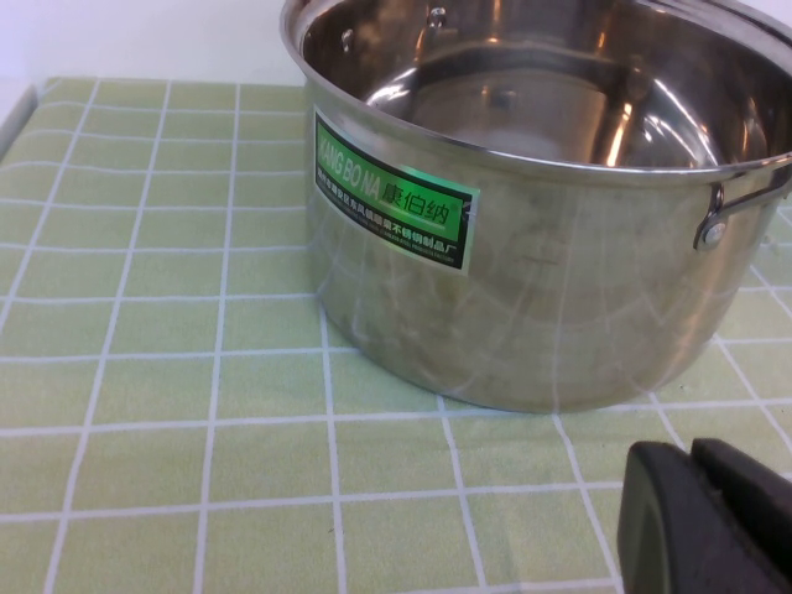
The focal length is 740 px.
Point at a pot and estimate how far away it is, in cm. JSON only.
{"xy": [545, 223], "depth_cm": 26.3}
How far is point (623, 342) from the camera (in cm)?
31.0
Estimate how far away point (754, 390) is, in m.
0.36
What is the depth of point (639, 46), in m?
0.41
